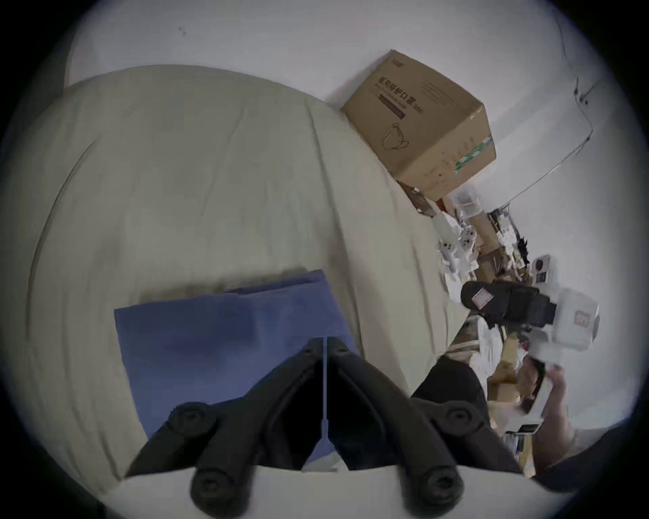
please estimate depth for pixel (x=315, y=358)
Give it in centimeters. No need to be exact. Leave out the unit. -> 9
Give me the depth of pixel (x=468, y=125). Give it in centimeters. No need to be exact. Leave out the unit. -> 46
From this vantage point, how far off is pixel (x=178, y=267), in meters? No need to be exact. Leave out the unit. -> 0.17
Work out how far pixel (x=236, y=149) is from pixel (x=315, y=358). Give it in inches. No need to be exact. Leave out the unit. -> 14
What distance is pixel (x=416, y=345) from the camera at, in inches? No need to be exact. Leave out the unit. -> 13
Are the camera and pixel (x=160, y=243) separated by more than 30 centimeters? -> No.
